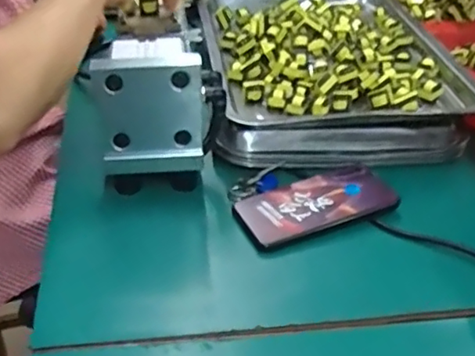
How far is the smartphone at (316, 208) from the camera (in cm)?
55.3
